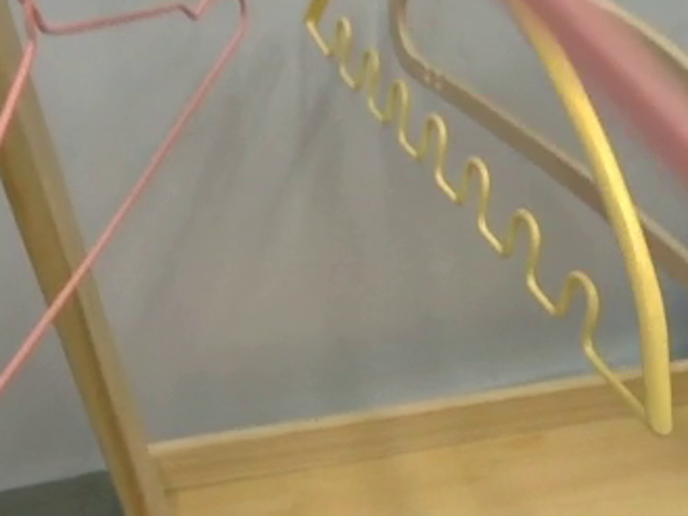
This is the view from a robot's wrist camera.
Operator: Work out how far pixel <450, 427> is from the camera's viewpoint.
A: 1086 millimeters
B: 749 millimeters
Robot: B
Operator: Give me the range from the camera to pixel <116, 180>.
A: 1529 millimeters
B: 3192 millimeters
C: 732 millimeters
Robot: C
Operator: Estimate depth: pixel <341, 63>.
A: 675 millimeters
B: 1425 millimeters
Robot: A
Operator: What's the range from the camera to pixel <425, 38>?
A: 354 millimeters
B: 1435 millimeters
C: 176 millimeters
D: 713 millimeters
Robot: D
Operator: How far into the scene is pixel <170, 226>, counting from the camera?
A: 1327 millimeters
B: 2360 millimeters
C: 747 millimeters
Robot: C
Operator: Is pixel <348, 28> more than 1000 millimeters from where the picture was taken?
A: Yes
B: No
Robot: B
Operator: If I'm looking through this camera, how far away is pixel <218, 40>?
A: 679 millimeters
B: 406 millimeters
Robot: A
